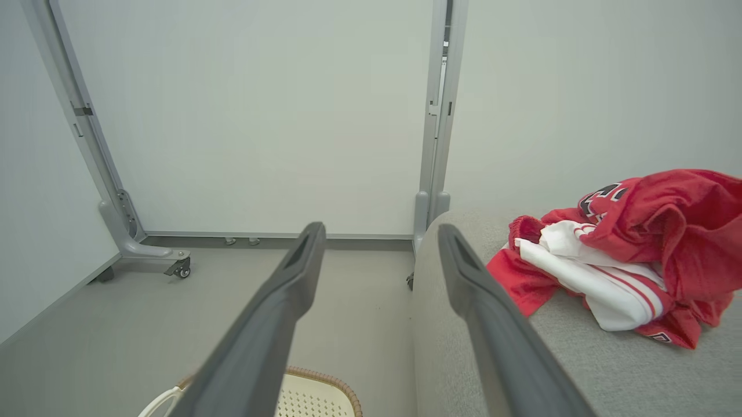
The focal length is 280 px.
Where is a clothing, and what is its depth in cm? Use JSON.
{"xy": [665, 216], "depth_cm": 23.7}
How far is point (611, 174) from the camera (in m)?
0.81
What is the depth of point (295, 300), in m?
0.08
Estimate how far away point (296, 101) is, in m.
0.77
